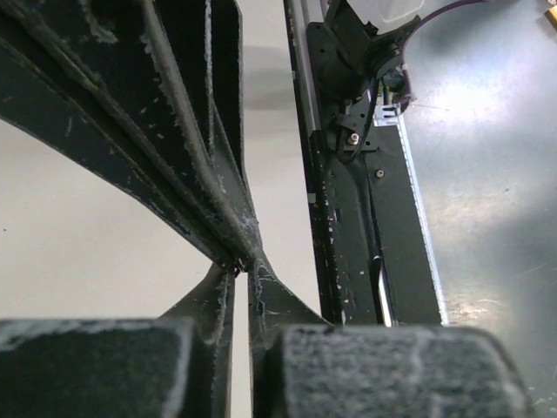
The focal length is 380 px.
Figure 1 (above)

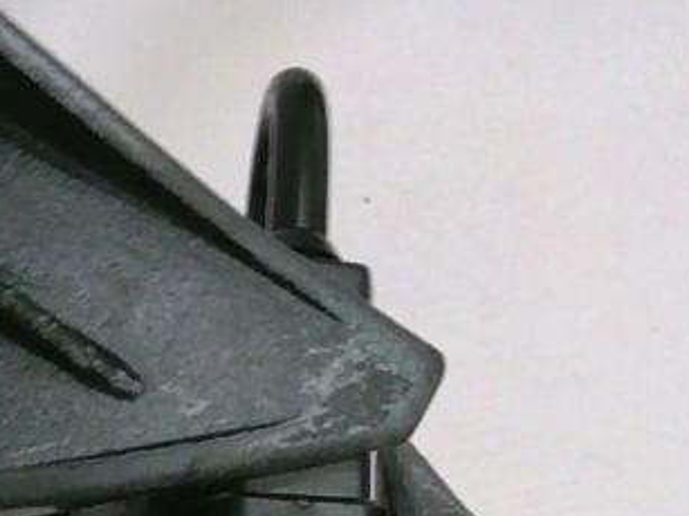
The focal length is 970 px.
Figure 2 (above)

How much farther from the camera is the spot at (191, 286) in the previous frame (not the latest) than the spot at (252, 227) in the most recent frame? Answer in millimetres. 286 millimetres
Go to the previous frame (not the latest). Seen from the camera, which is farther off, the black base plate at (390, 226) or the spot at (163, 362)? The black base plate at (390, 226)
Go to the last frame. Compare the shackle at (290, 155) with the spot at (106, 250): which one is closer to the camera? The spot at (106, 250)
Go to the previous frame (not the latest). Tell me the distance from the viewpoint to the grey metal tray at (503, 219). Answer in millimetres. Around 511 millimetres
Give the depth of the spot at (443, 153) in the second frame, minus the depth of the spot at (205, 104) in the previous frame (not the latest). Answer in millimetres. 221 millimetres
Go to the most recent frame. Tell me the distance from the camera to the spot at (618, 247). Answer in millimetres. Around 294 millimetres
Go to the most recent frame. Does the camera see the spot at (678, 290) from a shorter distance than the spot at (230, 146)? Yes
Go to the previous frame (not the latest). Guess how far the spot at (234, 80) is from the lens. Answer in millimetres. Around 115 millimetres
